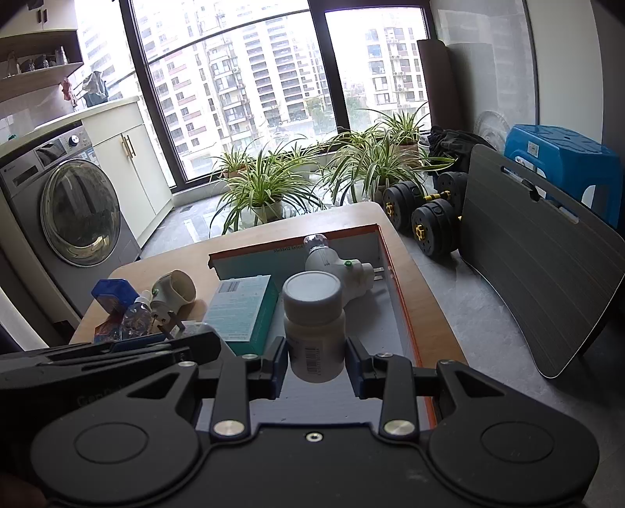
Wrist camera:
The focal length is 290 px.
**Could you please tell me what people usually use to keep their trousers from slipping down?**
A belt

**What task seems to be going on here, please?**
Gripping a white bottle

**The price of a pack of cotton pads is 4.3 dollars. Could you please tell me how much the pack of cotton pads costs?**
4.3 dollars

**hey which is further back, the grey folded board at (538, 258) or the front-loading washing machine at (74, 211)**
front-loading washing machine

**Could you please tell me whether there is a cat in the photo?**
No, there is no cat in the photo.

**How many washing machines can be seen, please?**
There is one washing machine.

